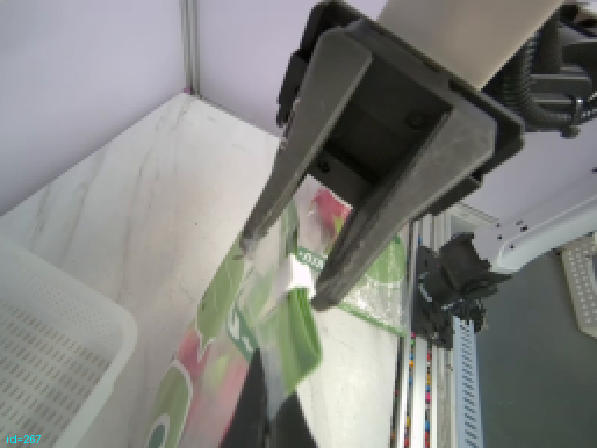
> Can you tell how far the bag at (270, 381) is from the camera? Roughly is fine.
The distance from the camera to the bag at (270, 381) is 75 mm.
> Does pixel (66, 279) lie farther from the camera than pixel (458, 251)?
No
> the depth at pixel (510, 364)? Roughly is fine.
Pixel (510, 364) has a depth from the camera of 515 mm.
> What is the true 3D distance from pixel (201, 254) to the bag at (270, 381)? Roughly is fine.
In the real scene, pixel (201, 254) and the bag at (270, 381) are separated by 413 mm, point to point.
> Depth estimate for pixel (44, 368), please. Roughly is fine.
The depth at pixel (44, 368) is 294 mm.
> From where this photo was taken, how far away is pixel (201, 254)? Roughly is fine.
The z-distance from the camera to pixel (201, 254) is 451 mm.
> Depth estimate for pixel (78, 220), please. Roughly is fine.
The distance from the camera to pixel (78, 220) is 413 mm.
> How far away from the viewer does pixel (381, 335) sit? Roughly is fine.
Seen from the camera, pixel (381, 335) lies at a depth of 468 mm.
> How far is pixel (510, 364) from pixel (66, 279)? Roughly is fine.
The distance of pixel (510, 364) from pixel (66, 279) is about 730 mm.
